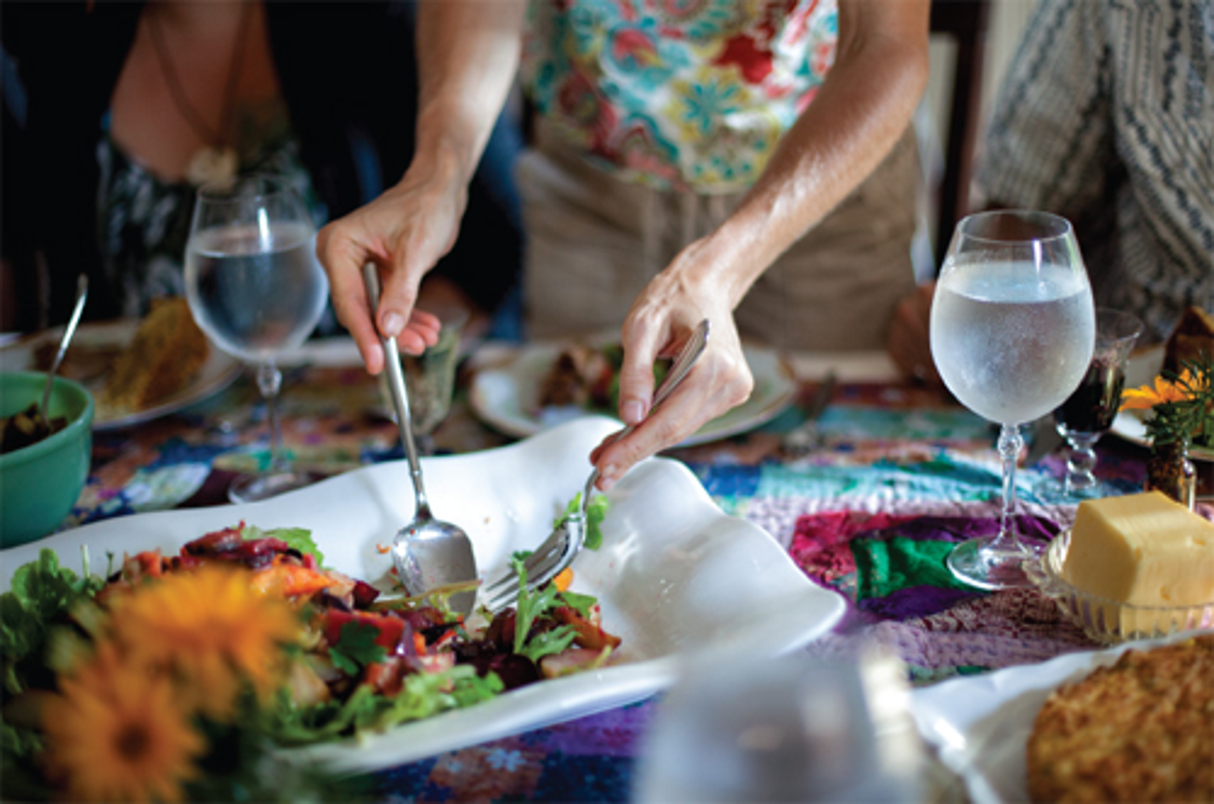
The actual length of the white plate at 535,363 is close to 24.5 centimeters.
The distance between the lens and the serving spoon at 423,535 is 86.8 centimeters.
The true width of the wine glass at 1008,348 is 8.7 centimeters.
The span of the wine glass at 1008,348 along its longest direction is 20.2 centimeters.
